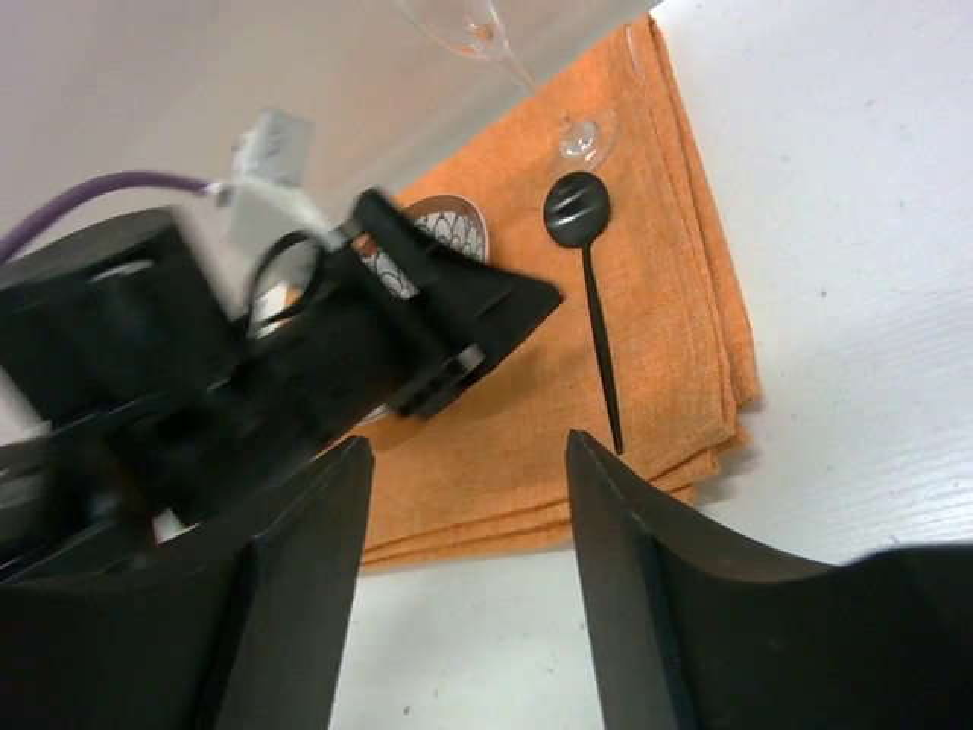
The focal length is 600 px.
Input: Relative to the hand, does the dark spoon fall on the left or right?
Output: Easy: right.
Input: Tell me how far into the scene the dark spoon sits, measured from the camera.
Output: 15.6 inches, roughly.
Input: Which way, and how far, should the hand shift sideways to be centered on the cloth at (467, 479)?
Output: 0.3 inches to the left, roughly.
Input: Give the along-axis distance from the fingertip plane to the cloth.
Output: About 4.1 inches, forward only.
